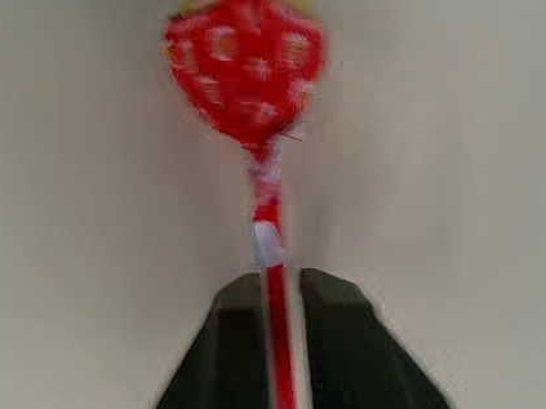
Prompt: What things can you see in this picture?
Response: A red item with pale spots on a red and white stick, black gripper fingers, and a plain pale surface.

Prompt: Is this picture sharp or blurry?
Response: Quite blurry

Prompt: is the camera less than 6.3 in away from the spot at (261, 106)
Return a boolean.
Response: True

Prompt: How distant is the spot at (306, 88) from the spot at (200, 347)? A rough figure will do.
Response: 2 in

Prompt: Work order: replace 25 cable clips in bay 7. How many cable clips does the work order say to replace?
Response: 25 cable clips

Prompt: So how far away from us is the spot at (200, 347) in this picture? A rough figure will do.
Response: 3 in

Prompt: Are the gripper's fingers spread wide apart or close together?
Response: They are close together, with only a narrow gap between them.

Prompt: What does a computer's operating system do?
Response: It manages the hardware and lets other programs run on the computer.

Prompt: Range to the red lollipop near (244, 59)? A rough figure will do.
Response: 3 in

